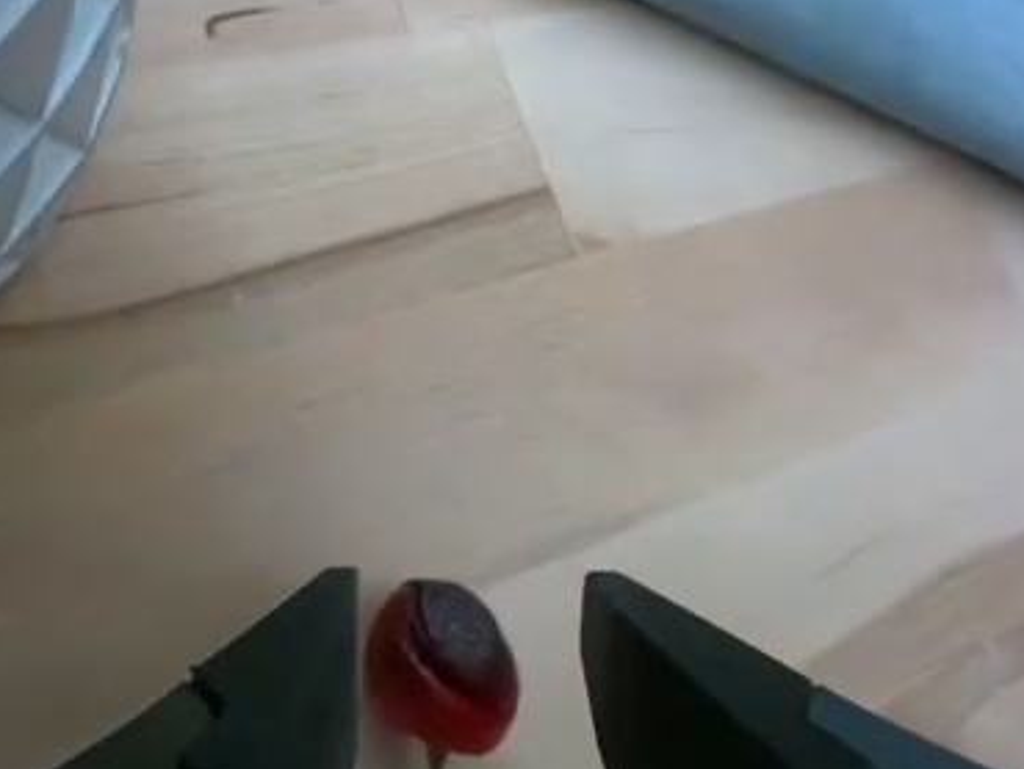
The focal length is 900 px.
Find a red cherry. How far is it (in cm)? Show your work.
Position in the image: (444, 676)
Endpoints: (411, 734), (478, 600)
Size in pixels = sqrt((478 - 411)^2 + (734 - 600)^2) = 150 px
Real size: about 1.8 cm
Distance = focal length * real size / size in pixels = 900 * 1.8 / 150 = 10.8 cm
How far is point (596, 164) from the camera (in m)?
0.154
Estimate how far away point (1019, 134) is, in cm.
17.9
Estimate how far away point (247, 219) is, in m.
0.132
